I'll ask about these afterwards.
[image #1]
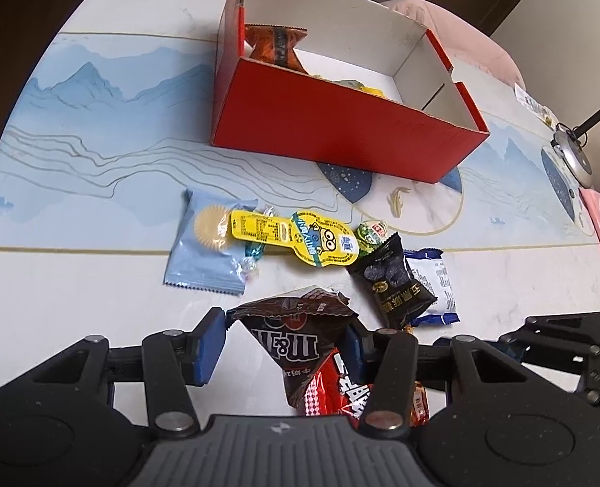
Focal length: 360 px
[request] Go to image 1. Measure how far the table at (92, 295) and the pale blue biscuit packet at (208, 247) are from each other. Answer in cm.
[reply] 9.7 centimetres
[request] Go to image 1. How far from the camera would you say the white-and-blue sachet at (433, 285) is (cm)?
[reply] 33.7 centimetres
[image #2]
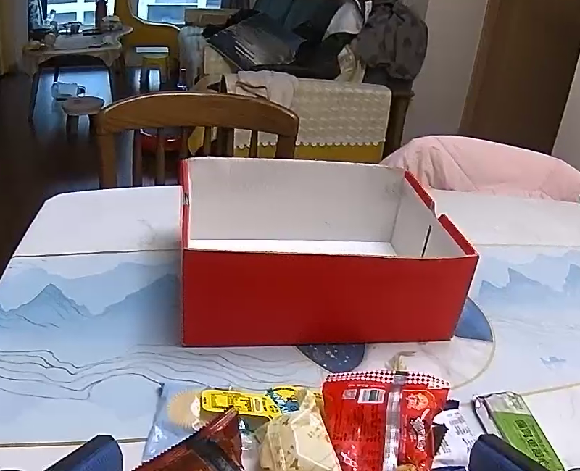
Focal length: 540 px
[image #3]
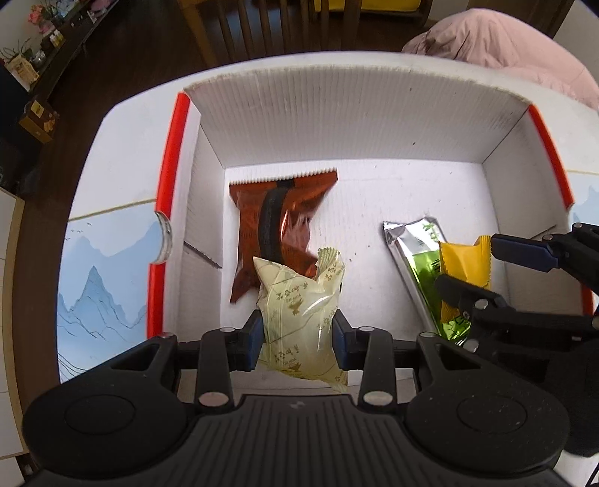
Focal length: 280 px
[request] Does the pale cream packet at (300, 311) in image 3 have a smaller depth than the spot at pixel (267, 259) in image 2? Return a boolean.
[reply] true
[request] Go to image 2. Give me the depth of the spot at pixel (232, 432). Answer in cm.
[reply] 35.4 centimetres
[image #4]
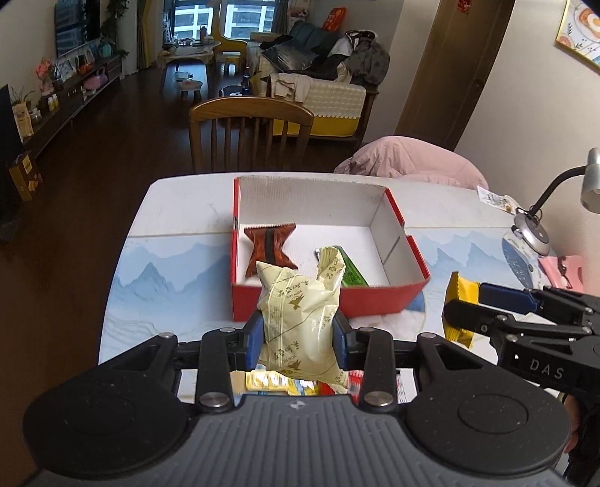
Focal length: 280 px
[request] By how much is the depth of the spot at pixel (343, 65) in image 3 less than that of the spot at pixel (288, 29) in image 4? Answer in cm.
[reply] 332.4 centimetres
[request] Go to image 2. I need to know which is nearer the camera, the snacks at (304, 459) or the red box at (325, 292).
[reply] the snacks
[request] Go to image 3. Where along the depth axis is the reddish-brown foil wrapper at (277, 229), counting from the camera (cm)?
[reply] 18.3 centimetres
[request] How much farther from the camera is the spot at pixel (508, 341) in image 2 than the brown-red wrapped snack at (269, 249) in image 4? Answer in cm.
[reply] 12.8 centimetres
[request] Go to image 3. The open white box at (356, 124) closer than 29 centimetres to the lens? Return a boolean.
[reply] true
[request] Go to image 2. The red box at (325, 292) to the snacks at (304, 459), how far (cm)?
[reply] 17.7 centimetres
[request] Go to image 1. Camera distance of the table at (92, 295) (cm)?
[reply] 23.1 centimetres
